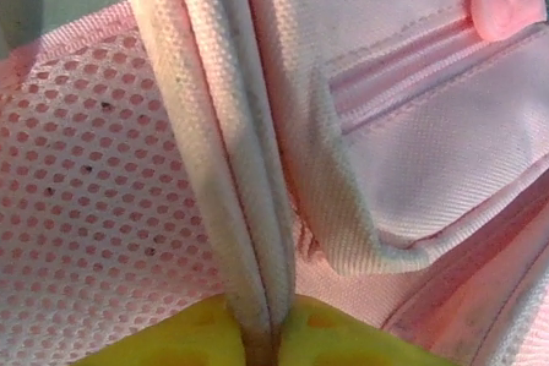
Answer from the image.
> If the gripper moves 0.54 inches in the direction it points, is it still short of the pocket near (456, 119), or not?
Yes.
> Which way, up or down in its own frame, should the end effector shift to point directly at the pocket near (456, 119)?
Up.
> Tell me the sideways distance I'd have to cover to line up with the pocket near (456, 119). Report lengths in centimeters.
Right by 4.4 centimeters.
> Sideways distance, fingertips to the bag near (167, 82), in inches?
Left by 0.6 inches.
